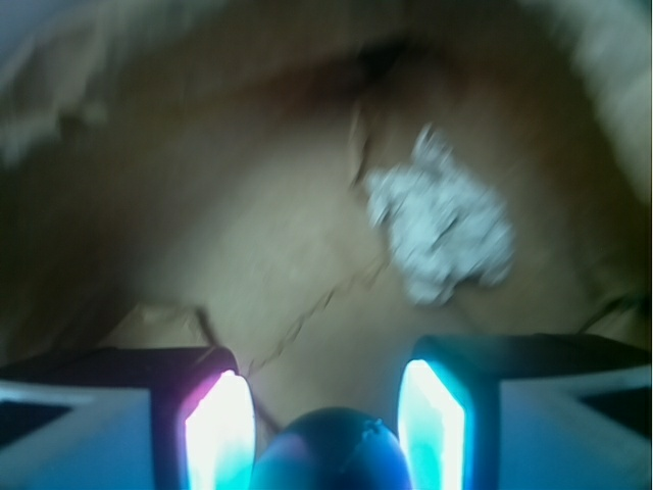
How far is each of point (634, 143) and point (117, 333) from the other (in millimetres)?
203

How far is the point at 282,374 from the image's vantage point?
0.525 feet

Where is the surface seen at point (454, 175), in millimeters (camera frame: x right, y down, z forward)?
(55, -28, 126)

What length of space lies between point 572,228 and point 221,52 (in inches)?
6.29

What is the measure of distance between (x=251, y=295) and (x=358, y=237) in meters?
0.060

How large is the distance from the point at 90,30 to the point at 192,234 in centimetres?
10.0

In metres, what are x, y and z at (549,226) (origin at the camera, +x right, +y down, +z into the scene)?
(0.111, -0.011, 0.150)

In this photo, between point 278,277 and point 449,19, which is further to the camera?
point 278,277

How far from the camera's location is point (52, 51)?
0.260 feet

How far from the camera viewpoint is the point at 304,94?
160mm

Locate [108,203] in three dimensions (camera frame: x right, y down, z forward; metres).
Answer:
(-0.087, -0.020, 0.141)

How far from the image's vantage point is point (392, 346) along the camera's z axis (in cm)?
15.7

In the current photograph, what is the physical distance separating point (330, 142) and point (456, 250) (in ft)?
0.272

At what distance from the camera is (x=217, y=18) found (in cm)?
9.2

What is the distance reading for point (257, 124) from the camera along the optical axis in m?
0.161

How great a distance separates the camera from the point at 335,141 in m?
0.166

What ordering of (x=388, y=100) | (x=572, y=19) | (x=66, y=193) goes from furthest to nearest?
(x=388, y=100) → (x=66, y=193) → (x=572, y=19)

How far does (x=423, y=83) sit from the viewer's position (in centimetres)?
15.1

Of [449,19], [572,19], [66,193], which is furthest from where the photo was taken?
[66,193]

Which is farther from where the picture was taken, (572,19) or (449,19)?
(449,19)

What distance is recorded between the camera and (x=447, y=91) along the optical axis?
15.0 cm

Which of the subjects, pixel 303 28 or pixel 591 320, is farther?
pixel 591 320

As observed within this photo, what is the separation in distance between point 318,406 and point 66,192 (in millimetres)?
140
